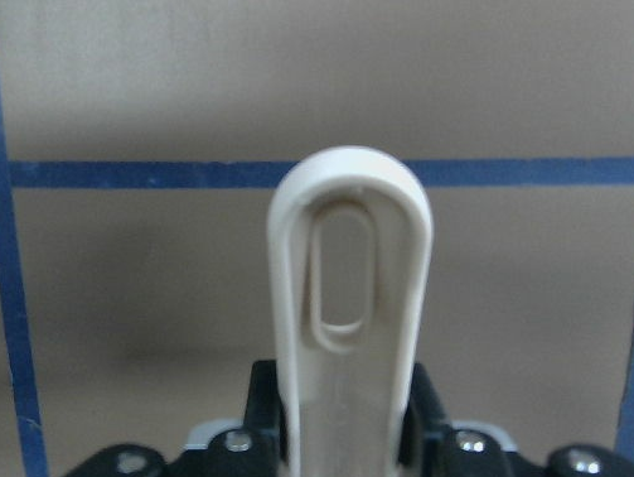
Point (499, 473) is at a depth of 4 inches.
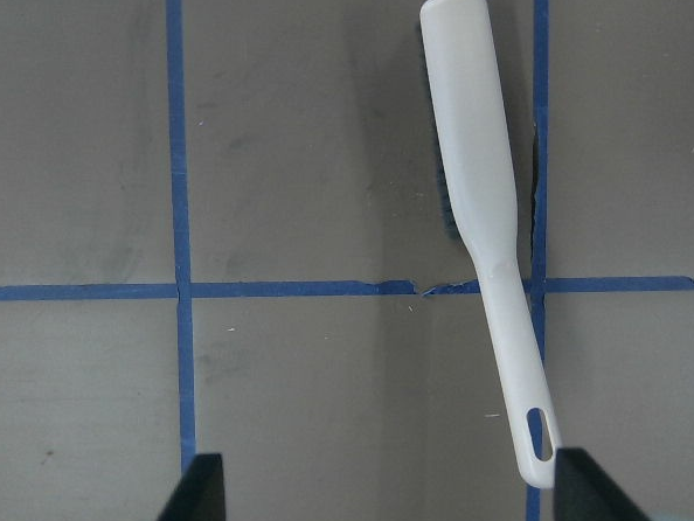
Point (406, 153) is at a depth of 14 inches.
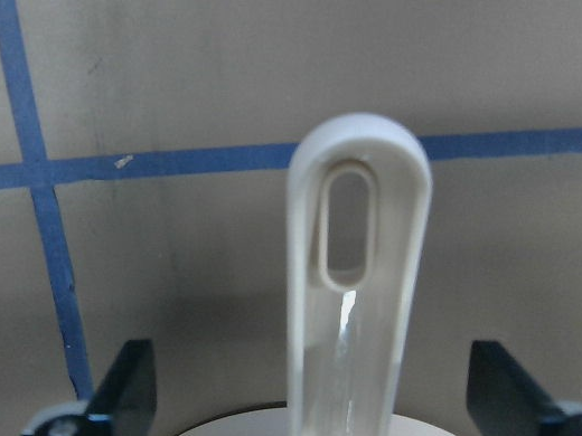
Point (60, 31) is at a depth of 8 inches.
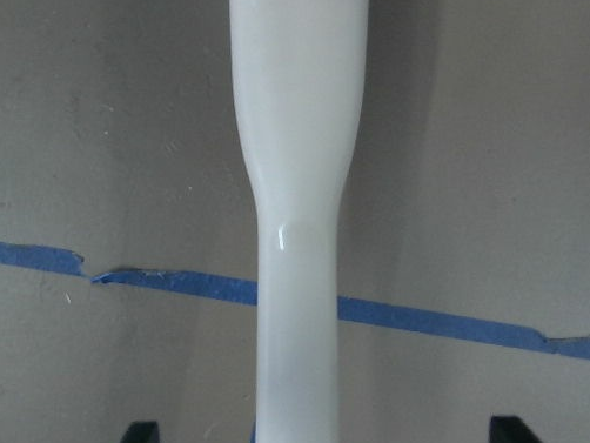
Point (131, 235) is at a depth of 8 inches.
